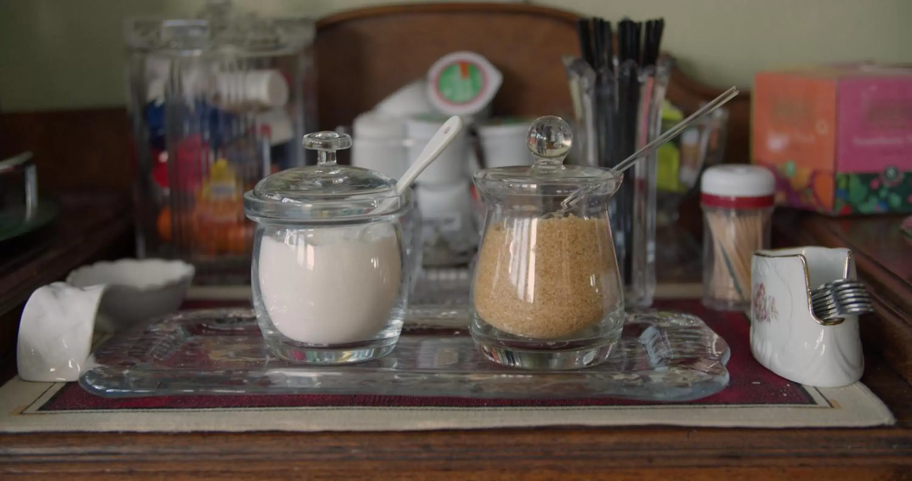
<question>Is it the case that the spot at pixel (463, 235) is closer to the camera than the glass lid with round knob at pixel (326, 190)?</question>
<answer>no</answer>
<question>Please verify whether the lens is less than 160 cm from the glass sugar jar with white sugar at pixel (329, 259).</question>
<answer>yes</answer>
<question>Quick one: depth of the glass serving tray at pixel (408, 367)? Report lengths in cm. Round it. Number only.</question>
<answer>72</answer>
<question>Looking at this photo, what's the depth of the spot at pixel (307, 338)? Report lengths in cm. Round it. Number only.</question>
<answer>73</answer>
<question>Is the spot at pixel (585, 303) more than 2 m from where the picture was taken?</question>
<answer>no</answer>
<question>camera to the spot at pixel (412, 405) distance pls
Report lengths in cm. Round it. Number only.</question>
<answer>69</answer>
